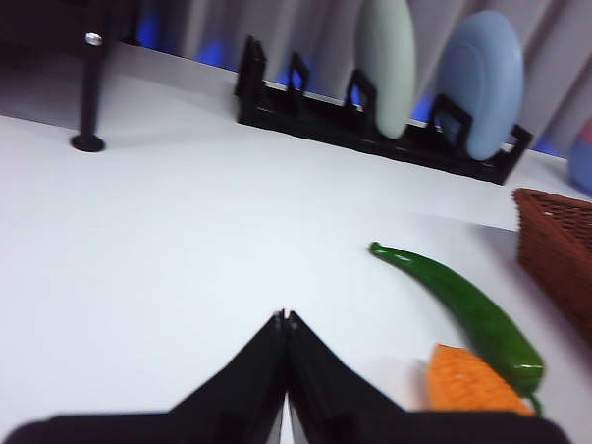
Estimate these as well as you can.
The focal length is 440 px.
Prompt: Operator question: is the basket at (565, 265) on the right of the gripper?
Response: yes

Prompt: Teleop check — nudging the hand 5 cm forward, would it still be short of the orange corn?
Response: yes

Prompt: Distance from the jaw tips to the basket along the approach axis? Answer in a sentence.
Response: Looking down the gripper's axis, the fingertips are behind the basket by 23.7 cm.

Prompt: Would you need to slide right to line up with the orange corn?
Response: yes

